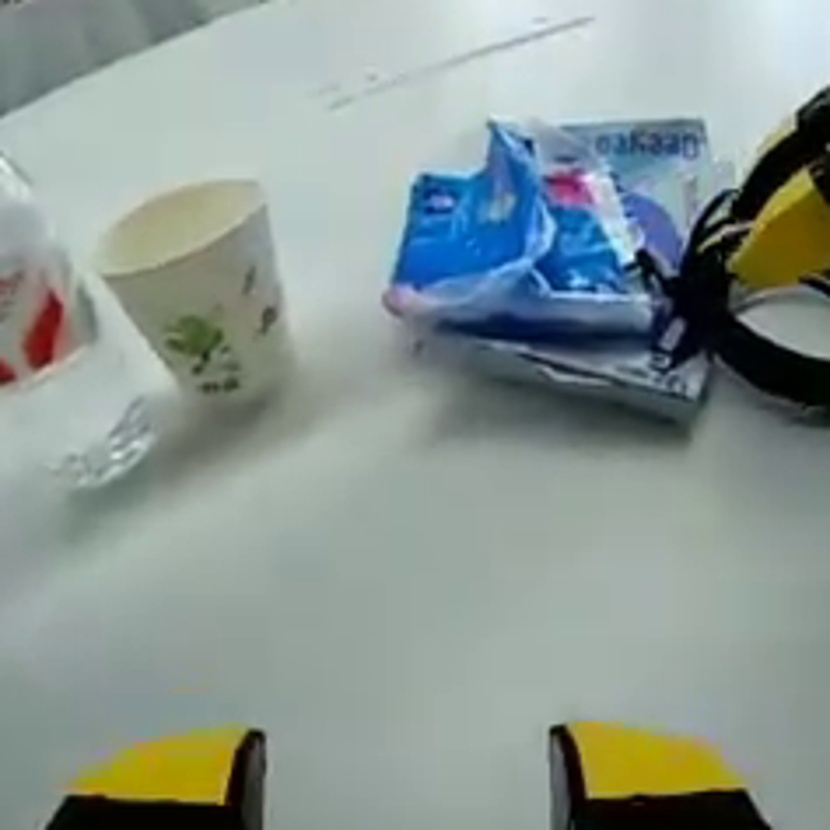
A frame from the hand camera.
Q1. Estimate the paper cup's real width, not how big it looks in the image. I need it in m. Leave out the unit.
A1. 0.062

Q2. In this picture, how far from the camera is the round white table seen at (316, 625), in m? Leave out the unit.
A2. 0.224

Q3. How far from the camera would you say the paper cup is, in m? Leave out the unit.
A3. 0.258

